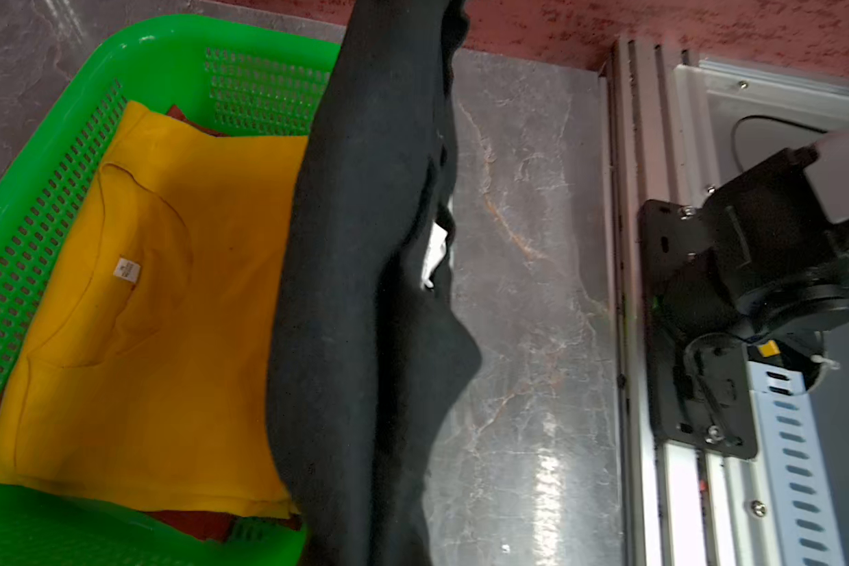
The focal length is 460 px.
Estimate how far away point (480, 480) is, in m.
0.325
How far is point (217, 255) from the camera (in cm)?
35.0
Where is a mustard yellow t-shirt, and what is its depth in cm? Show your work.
Location: (137, 386)
Edges: (132, 508), (208, 136)
Apparent span = sqrt((208 - 132)^2 + (508 - 136)^2) = 380 px
Real span: about 26.5 cm
Distance from the camera = focal length * real span / apparent span = 460 * 26.5 / 380 = 32.1 cm
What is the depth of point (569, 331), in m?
0.376
